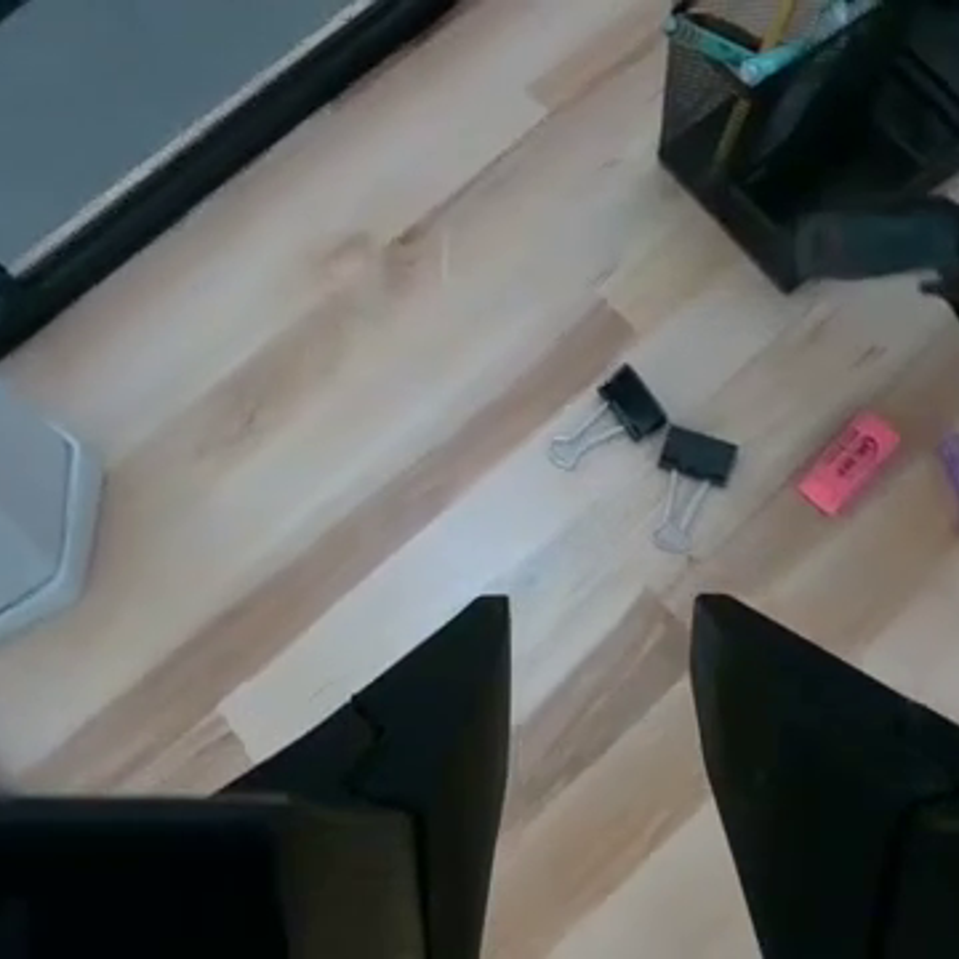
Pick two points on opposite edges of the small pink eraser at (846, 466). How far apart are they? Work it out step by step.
Actual size: about 5.5 cm
Edge pixels: (811, 506), (888, 420)
Size in pixels = sqrt((888 - 811)^2 + (506 - 420)^2) = 115 px
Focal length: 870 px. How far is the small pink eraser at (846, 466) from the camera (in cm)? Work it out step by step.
Distance = focal length * actual size / size in pixels = 870 * 5.5 / 115 = 41.6 cm
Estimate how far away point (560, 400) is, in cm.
42.4
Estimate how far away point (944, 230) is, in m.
0.254
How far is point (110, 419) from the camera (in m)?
0.440
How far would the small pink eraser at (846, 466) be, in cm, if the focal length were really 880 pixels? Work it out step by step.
Distance = focal length * actual size / size in pixels = 880 * 5.5 / 115 = 42.1 cm
